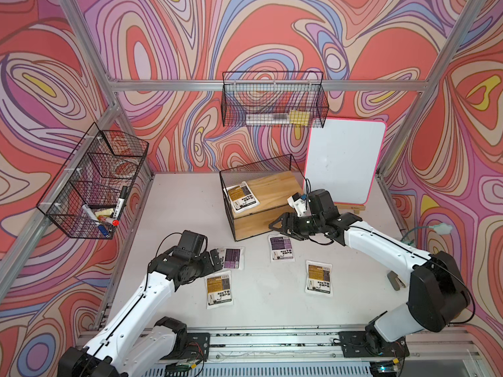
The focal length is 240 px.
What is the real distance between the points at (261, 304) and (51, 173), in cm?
74.0
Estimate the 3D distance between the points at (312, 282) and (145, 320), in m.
0.573
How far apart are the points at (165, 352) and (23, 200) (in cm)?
50.9
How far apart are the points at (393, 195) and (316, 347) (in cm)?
80.1
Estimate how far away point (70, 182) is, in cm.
68.2
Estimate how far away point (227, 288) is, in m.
0.853
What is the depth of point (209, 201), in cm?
95.0
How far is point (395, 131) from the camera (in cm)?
109.3
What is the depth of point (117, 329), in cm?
43.7
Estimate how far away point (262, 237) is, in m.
0.996
